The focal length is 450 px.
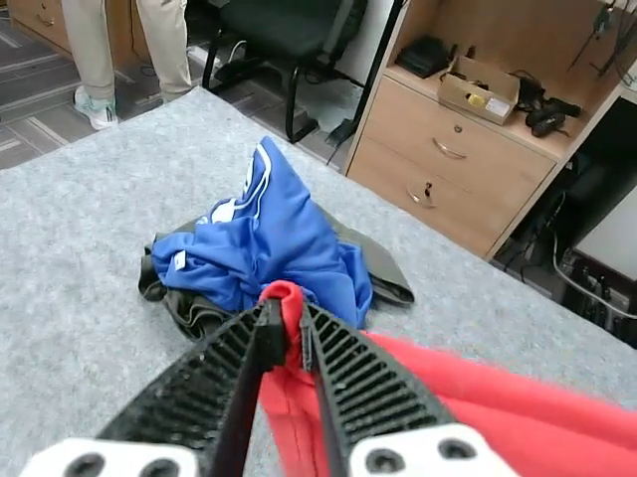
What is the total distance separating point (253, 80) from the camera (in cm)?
194.4

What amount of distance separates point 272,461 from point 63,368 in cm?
19.5

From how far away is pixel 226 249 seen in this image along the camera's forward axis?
420 mm

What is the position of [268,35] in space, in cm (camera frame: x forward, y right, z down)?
(147.7, -12.5, -64.7)

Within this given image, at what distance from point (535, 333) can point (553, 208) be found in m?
0.93

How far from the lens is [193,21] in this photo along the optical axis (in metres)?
2.07

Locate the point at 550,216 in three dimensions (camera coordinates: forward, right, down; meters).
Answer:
(1.309, 0.703, -0.051)

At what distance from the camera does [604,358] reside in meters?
0.49

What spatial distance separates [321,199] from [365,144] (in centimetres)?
58.7

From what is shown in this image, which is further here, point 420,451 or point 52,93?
point 52,93

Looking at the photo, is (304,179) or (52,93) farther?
(52,93)

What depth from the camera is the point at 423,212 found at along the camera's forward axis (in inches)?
45.75

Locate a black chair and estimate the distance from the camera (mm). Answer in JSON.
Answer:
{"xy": [290, 41], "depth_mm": 1453}

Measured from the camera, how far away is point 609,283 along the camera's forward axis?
4.492 ft

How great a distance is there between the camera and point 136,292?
45.3 cm

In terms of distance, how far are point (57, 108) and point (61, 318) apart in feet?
4.98

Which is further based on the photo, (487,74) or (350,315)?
(487,74)

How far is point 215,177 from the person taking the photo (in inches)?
23.32
